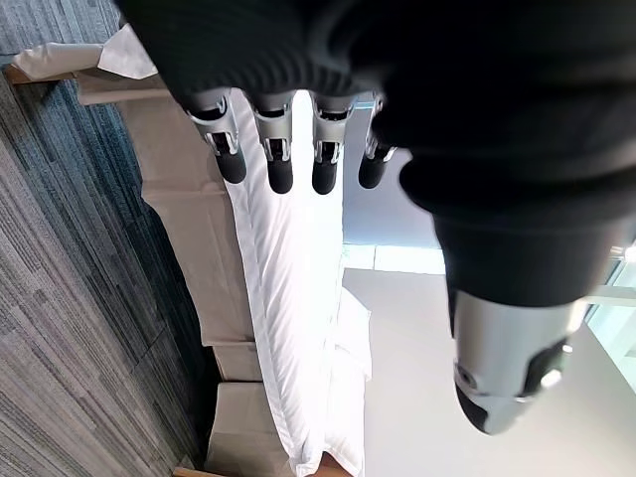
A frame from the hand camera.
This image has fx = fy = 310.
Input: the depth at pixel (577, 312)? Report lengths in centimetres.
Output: 6.9
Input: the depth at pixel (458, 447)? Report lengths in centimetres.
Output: 135.7
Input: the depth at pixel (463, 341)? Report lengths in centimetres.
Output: 8.5
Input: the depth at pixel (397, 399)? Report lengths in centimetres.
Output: 154.4
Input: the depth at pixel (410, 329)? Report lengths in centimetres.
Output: 188.6
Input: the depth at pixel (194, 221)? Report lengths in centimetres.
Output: 66.9
